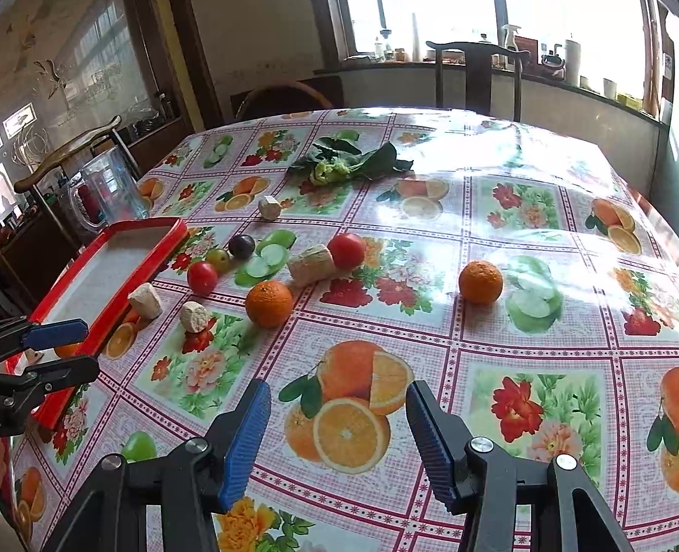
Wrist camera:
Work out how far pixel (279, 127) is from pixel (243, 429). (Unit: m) It's about 0.537 meters.
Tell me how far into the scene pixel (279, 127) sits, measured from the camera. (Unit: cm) Depth: 50.6 centimeters.
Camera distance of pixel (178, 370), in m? Roughly 0.212 meters from the viewpoint.
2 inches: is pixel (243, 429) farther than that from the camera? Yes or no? Yes.
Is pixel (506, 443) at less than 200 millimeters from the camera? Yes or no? Yes.
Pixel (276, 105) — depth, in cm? Around 164.8 centimeters.
